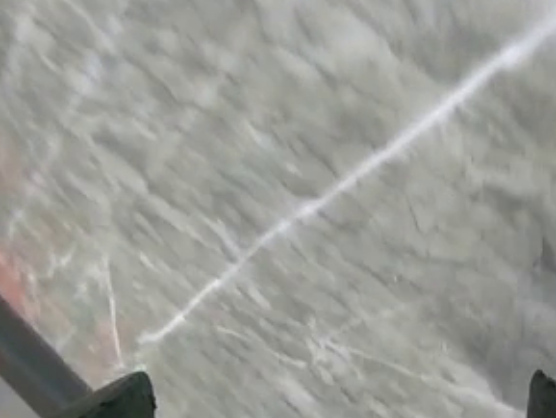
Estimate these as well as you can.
- Is the spot at pixel (70, 158) further back in the scene than the spot at pixel (470, 156)? Reply YES or NO.
- YES
- Along the viewing direction, how far away is the spot at pixel (522, 210)? (in cm)
- Around 15.0 centimetres
- Tell me the distance from the camera to the spot at pixel (316, 309). (in cm)
- Around 22.3 centimetres
- camera distance: the spot at pixel (453, 286) less than the spot at pixel (122, 114)? Reply YES or NO.
- YES
- what is distance between the spot at pixel (316, 309) and the spot at pixel (176, 68)
(in cm)
- Around 7.8 centimetres
- What's the camera's distance to the spot at pixel (176, 68)? (in cm)
- Around 21.4 centimetres
